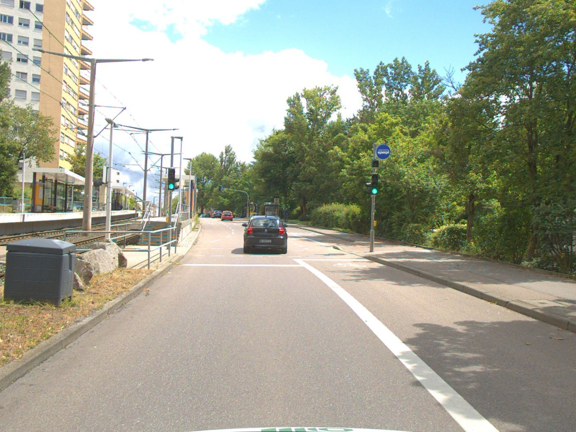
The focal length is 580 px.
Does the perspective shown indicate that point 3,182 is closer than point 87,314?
No

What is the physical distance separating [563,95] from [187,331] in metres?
11.8

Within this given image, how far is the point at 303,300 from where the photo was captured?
34.4 ft

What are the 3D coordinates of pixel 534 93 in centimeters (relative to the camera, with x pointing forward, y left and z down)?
(1706, -718, -341)

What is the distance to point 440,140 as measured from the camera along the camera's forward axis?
2099cm

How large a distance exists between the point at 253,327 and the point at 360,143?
28871 mm

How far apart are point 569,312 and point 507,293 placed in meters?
1.98

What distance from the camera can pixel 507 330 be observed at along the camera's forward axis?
796 cm

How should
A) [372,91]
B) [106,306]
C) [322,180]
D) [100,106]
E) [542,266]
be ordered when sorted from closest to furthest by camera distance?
[106,306], [542,266], [100,106], [322,180], [372,91]

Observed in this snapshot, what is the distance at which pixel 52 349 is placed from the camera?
19.9 feet

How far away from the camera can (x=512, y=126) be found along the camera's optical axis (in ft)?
50.8

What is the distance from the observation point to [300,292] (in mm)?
11368

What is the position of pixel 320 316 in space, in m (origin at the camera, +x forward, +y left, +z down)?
(8.82, -0.49, 1.45)

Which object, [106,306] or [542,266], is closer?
[106,306]

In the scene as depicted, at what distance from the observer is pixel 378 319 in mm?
8590

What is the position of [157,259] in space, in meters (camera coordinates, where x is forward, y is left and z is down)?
(17.39, 3.93, 1.23)

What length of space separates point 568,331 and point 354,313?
3.00 metres

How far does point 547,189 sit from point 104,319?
39.6 feet

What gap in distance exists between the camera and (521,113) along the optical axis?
1524 centimetres

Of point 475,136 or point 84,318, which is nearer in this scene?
point 84,318

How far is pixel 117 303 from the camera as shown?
9.07 metres

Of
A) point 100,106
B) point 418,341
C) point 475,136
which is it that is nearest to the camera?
point 418,341

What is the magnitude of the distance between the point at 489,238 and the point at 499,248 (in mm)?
577
